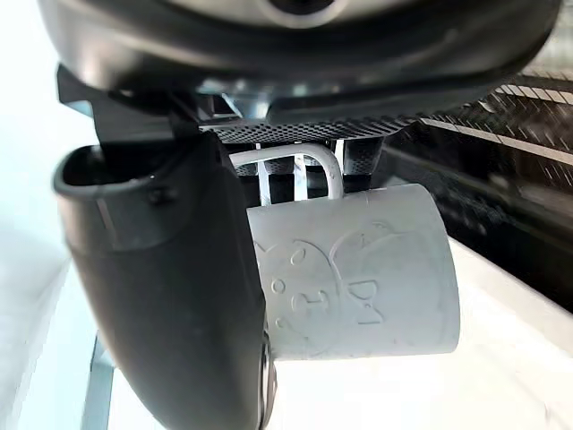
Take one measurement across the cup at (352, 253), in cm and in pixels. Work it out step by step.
Actual size: about 5.7 cm
Edges: (344, 196), (368, 356)
Apparent size = sqrt((368 - 344)^2 + (356 - 196)^2) = 162 px
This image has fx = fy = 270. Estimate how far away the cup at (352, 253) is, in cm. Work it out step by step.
Distance = focal length * actual size / apparent size = 270 * 5.7 / 162 = 9.5 cm
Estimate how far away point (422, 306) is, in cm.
9.1
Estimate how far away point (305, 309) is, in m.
0.09
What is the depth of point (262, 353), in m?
0.08
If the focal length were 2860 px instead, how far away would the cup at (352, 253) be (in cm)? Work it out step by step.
Distance = focal length * actual size / apparent size = 2860 * 5.7 / 162 = 100.6 cm
